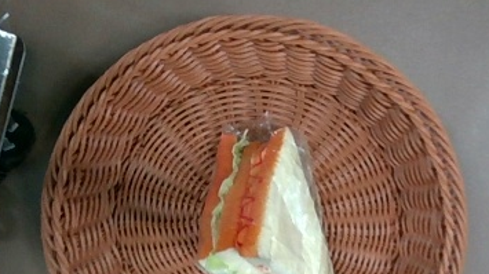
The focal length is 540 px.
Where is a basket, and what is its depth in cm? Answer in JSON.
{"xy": [398, 141], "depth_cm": 37.3}
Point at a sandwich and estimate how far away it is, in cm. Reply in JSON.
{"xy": [259, 229], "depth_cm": 29.1}
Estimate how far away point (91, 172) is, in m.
0.377
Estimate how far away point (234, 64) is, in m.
0.366
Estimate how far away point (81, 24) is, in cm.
38.6
